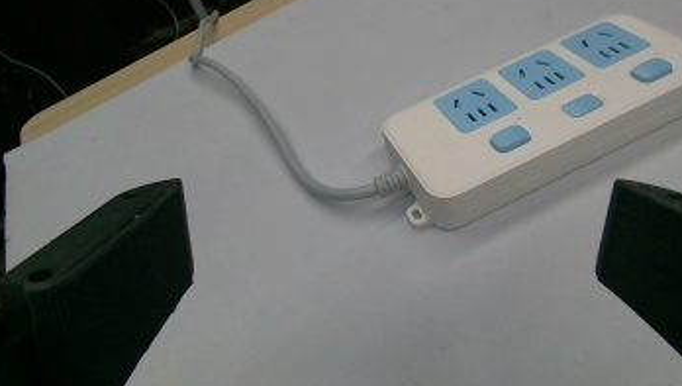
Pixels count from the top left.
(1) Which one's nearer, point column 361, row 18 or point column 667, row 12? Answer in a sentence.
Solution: It's point column 667, row 12.
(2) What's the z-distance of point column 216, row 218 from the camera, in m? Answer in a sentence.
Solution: I'd estimate 0.267 m.
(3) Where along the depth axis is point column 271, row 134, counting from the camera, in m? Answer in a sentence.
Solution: It's 0.305 m away.
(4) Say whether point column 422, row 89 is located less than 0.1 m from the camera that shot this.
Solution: No
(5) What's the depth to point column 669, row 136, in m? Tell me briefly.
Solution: Approximately 0.216 m.
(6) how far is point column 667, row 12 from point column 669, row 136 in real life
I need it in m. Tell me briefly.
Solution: Approximately 0.114 m.
